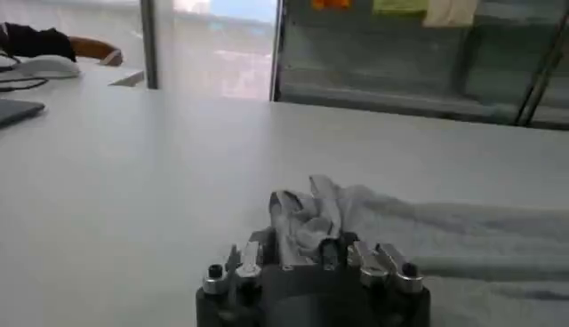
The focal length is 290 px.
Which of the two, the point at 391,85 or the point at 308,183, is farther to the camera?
the point at 391,85

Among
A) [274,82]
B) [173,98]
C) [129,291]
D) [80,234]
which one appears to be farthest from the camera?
[274,82]

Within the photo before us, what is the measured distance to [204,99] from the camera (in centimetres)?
57.2

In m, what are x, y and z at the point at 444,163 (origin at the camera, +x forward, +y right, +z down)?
(0.414, 0.227, -0.006)

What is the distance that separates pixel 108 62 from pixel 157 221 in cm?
126.5

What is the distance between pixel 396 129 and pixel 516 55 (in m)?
0.999

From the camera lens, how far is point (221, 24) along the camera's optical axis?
157.0 cm

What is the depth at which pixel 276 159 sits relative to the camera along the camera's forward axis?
363mm

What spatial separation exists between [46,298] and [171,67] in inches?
67.61

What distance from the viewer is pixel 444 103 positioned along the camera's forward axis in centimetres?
117.6

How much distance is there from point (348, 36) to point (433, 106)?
53.6cm

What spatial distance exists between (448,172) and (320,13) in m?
1.214

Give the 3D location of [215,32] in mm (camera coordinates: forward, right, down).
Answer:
(1587, -380, -732)

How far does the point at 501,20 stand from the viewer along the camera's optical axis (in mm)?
1122

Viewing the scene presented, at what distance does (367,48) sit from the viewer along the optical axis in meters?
1.432

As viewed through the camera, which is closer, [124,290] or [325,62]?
[124,290]

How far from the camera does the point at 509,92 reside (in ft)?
3.840

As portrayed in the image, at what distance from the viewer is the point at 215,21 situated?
1.566 m

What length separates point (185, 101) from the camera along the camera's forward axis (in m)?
0.544

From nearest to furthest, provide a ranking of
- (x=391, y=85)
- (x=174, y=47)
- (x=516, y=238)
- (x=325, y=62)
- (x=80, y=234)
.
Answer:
(x=80, y=234)
(x=516, y=238)
(x=391, y=85)
(x=325, y=62)
(x=174, y=47)

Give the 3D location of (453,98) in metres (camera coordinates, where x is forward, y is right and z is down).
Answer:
(1.274, 0.737, -0.301)

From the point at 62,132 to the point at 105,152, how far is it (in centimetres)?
8.5
